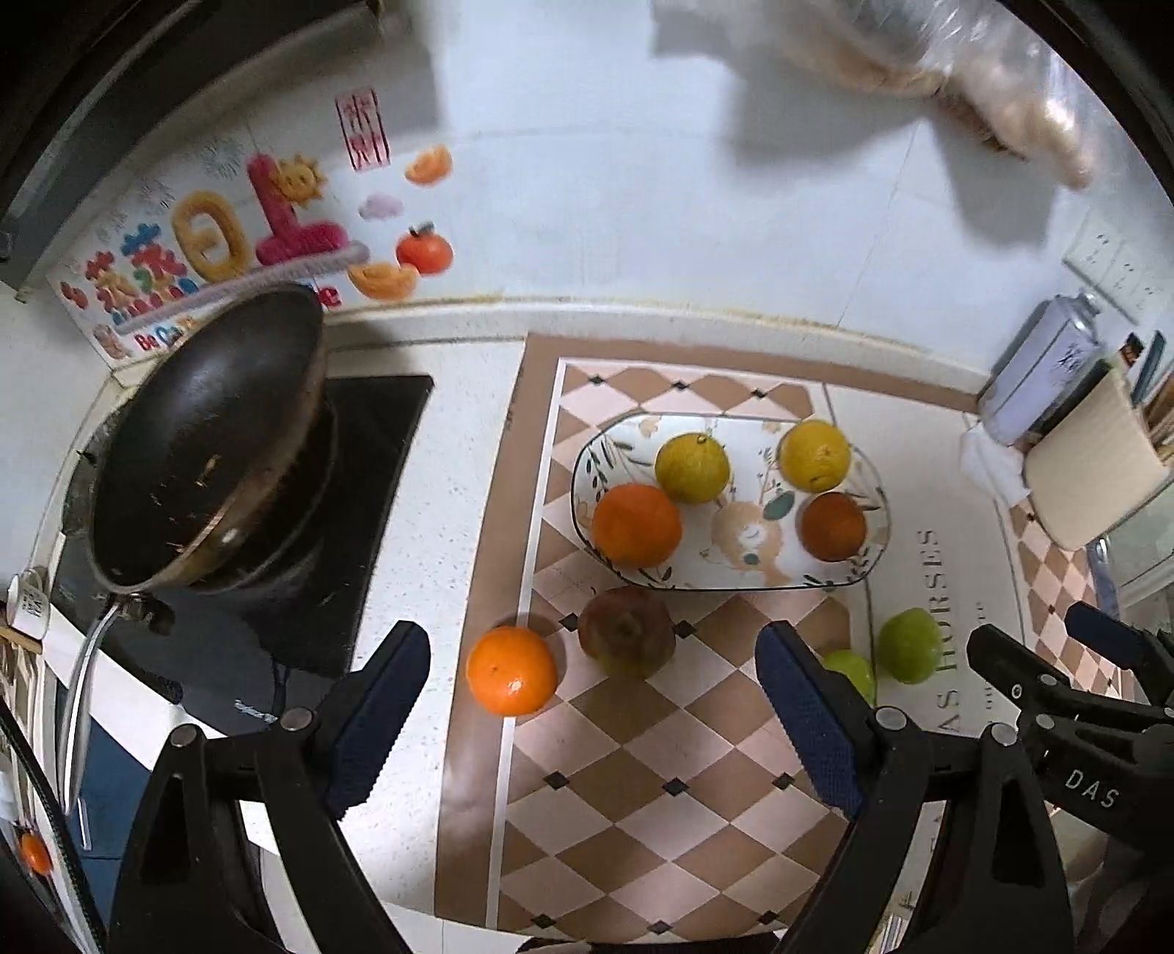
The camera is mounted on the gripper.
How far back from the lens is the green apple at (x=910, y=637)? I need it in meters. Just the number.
0.260

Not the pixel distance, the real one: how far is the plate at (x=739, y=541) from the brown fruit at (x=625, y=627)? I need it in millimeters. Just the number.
132

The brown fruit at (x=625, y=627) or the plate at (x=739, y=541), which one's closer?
brown fruit

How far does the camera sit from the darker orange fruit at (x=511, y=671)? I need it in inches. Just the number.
10.3

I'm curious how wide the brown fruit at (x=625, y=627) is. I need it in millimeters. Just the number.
59

